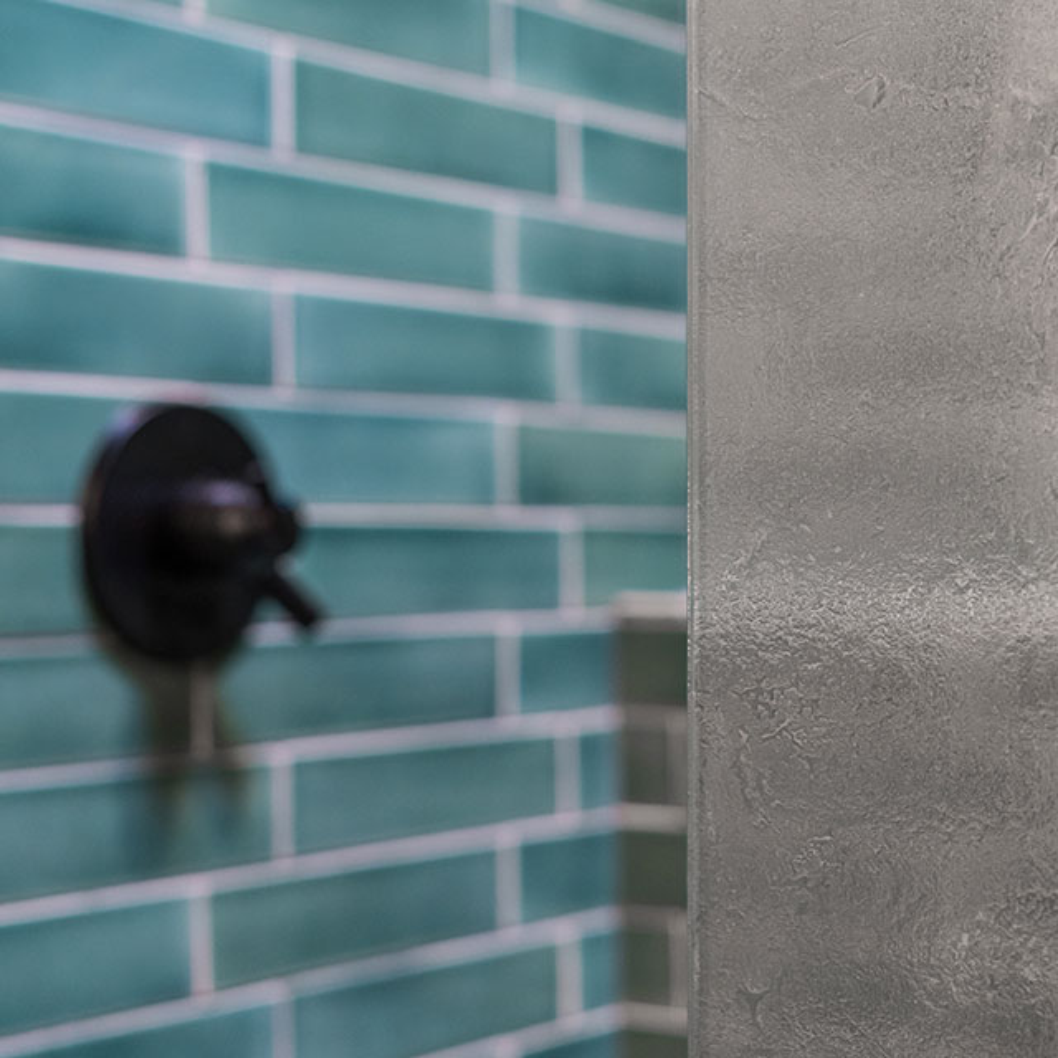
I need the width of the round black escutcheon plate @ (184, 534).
16.5 cm
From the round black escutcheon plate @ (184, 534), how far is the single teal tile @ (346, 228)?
26.5 cm
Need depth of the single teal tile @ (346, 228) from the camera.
182.8 cm
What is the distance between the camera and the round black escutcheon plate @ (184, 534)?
170.1 cm
